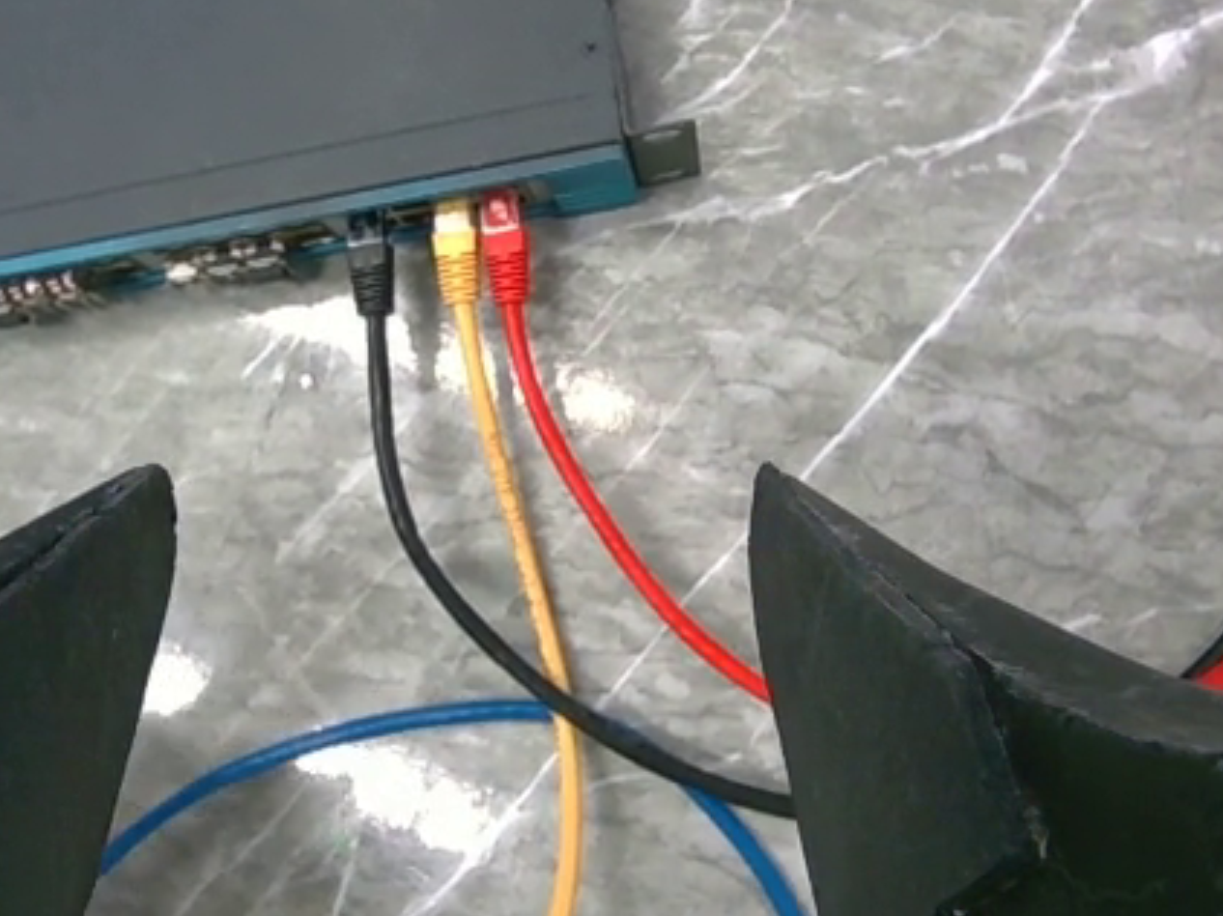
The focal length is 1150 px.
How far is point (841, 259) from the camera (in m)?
0.349
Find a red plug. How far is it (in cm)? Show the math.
Position in the image: (502, 213)
Endpoints: (500, 193), (510, 302)
Span in the image = √((510 - 500)² + (302 - 193)²) = 109 px
Real span ≈ 3.4 cm
Depth = focal length · real span / span in the image = 1150 · 3.4 / 109 = 35.9 cm
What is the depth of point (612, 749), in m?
0.324
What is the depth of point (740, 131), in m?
0.364
